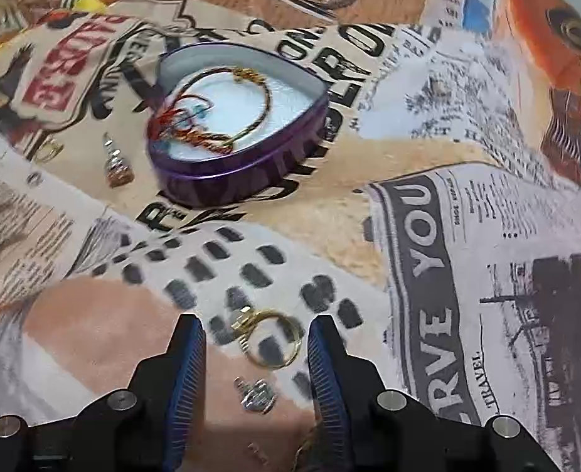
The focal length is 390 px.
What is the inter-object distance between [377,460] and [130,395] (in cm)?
5.4

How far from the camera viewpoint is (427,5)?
47.4cm

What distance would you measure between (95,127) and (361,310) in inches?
7.92

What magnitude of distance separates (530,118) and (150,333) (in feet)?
1.138

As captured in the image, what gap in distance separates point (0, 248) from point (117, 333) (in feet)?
0.365

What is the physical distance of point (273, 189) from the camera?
200mm

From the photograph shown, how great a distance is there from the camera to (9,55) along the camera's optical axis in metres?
0.238

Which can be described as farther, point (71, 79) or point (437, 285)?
point (71, 79)

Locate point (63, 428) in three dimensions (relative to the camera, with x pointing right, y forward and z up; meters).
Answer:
(-0.048, 0.066, -0.042)

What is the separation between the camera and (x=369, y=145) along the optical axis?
8.58 inches

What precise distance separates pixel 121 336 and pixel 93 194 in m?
0.113

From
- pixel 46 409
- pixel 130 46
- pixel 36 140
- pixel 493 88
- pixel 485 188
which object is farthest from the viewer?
pixel 493 88

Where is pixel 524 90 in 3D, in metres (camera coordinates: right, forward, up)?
(0.231, 0.307, 0.138)

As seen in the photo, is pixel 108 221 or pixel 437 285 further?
pixel 108 221

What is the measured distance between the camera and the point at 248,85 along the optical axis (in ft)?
0.689

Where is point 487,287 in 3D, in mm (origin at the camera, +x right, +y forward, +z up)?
(87, 154, -23)

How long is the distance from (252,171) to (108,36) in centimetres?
19.2

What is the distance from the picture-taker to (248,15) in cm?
39.8

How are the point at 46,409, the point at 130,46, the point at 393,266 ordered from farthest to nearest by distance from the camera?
the point at 130,46 > the point at 393,266 > the point at 46,409

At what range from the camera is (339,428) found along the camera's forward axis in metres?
0.078

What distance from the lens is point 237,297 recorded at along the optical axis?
13.0cm

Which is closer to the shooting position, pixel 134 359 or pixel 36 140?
pixel 134 359

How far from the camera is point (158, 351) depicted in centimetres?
11.6
